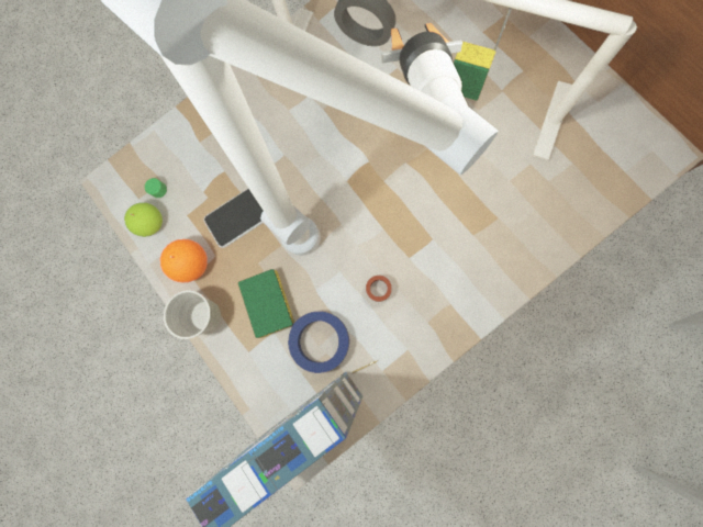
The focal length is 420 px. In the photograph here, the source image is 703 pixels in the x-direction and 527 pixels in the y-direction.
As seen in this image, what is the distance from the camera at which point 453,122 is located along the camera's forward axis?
39.7 cm

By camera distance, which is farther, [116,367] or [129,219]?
[116,367]

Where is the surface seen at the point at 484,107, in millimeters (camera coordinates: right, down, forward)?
(265, -311, 827)

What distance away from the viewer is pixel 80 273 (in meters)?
1.50

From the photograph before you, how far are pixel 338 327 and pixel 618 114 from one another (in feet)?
2.21

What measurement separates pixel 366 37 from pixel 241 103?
47.7 cm

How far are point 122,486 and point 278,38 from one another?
1.57 m

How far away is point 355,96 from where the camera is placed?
336 mm

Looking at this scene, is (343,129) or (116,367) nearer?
(343,129)

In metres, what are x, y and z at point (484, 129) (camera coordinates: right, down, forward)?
(0.130, -0.131, 0.405)

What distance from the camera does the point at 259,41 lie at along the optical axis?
282 millimetres

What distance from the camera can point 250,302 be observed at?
781 millimetres

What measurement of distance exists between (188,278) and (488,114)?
661 mm

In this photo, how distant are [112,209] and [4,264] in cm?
103.3

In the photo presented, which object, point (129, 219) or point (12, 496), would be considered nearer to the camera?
point (129, 219)

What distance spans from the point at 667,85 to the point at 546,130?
0.681 feet

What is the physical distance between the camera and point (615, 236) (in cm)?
134.9

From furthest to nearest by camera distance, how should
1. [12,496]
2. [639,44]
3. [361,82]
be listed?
[12,496]
[639,44]
[361,82]

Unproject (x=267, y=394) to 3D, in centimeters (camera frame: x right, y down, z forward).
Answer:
(-15.8, 24.7, 78.1)

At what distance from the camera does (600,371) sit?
4.238ft

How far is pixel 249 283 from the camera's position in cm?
78.7

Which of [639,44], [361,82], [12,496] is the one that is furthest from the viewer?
[12,496]

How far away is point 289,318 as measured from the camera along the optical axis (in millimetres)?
769
